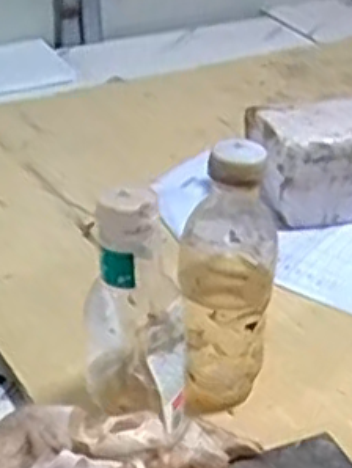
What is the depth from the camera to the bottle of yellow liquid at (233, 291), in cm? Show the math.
Edge pixels: (226, 139), (226, 410)
Physical span across the view ≈ 20.5 cm
Span in the image = 410 - 139 = 271 px
Focal length ≈ 900 px
Distance = focal length * physical span / span in the image = 900 * 20.5 / 271 = 68.1 cm
